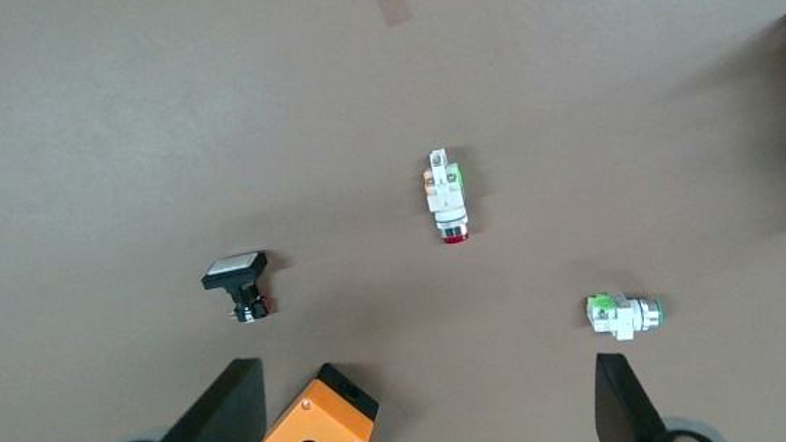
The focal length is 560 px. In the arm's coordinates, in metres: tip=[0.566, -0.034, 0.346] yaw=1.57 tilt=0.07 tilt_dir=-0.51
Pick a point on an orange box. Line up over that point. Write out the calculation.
Orange box: at (316, 434)
Spot straight below the gripper: (471, 165)
Error right in the picture ≈ -0.138 m
Error up in the picture ≈ -0.228 m
Picture right, in the arm's axes = (cos(yaw), sin(yaw)) = (cos(1.57), sin(1.57)) = (0.001, 1.000)
Picture up, in the arm's axes = (-sin(yaw), cos(yaw)) = (-1.000, 0.001)
Move = error right * picture right + error up * picture up = -0.138 * (0.001, 1.000) + (-0.228) * (-1.000, 0.001) = (0.228, -0.138) m
Goal = tip + move = (0.566, -0.034) + (0.228, -0.138) = (0.794, -0.172) m
Length of the move = sqrt(0.228^2 + (-0.138)^2) = 0.267 m
Lined up before the move (within 0.02 m)? 0.267 >= 0.02, so no
